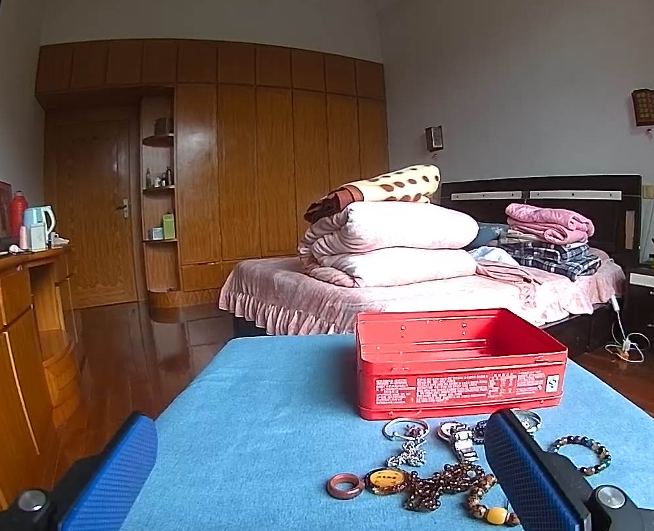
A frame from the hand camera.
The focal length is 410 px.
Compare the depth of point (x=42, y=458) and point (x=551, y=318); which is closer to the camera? Point (x=42, y=458)
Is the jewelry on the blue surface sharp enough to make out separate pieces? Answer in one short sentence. Yes, the separate pieces of jewelry can be made out clearly.
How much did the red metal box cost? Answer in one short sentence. The photo can't tell me what the red box cost.
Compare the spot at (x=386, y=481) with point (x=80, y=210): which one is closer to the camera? The spot at (x=386, y=481)
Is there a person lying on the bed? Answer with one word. No
